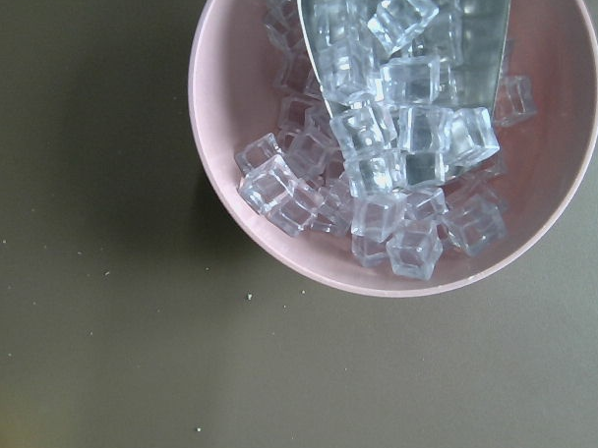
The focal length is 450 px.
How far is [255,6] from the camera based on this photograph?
9.78 inches

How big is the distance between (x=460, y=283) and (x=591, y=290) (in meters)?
0.165

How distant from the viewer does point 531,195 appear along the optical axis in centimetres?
24.4

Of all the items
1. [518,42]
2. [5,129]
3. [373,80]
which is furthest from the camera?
[5,129]

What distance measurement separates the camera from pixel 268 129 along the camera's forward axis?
29.2 centimetres

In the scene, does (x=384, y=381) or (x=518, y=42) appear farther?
(x=384, y=381)

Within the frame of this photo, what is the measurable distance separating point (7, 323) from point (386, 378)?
0.266 meters

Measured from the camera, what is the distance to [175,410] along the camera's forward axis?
31.8cm

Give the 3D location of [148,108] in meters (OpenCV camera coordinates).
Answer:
(-0.104, -0.079, 0.312)

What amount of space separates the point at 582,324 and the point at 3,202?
1.358ft

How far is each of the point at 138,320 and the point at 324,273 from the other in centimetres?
16.0

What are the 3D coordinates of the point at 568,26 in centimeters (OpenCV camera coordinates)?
(13.6, -10.0, 22.9)

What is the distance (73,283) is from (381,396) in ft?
0.751

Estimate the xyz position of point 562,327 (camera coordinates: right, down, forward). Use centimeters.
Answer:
(18.7, 7.4, 32.2)

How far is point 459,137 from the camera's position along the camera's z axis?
22.5 centimetres

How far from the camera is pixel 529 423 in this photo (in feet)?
1.061

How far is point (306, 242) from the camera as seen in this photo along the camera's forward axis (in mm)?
261

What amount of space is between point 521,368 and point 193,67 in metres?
0.294

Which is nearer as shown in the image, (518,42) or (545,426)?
(518,42)

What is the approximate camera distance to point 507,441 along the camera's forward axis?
324 millimetres

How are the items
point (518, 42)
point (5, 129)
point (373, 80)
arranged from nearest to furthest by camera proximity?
1. point (373, 80)
2. point (518, 42)
3. point (5, 129)

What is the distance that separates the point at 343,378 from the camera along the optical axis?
32.0 cm

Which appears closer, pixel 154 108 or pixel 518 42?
pixel 518 42
